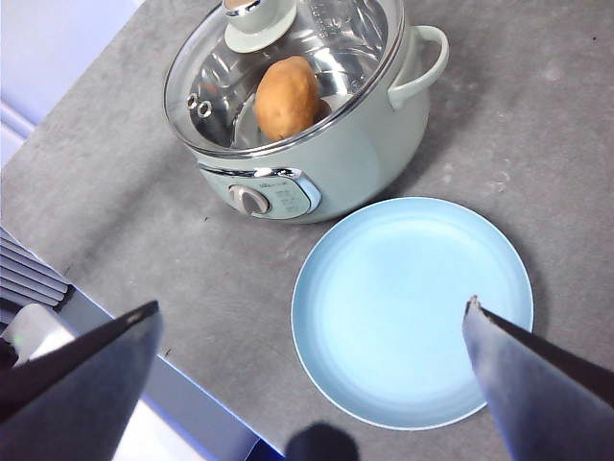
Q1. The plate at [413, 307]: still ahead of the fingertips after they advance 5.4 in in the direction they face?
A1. yes

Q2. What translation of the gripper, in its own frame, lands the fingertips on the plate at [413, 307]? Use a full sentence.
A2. Using the gripper's own axes, the move from the fingertips to the plate at [413, 307] is 3.4 in right, 5.0 in down and 8.3 in forward.

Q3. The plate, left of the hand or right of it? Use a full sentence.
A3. From the hand's current position, the plate is to the right.

